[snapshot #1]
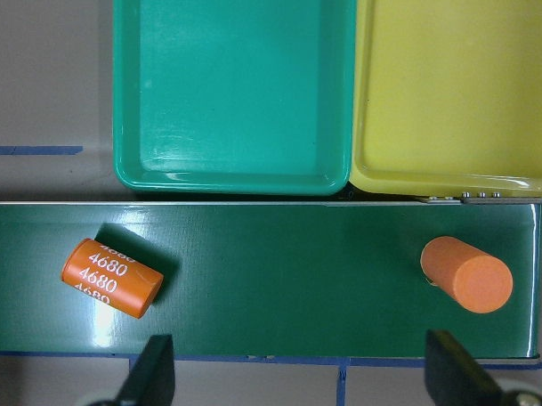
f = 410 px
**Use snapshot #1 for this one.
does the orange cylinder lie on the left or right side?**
left

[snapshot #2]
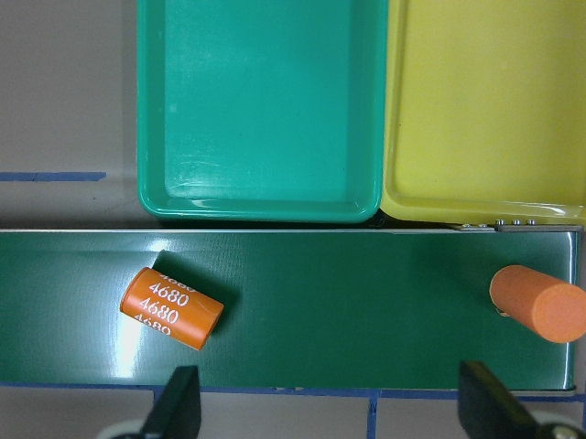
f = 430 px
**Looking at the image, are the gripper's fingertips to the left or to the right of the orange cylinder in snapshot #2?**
right

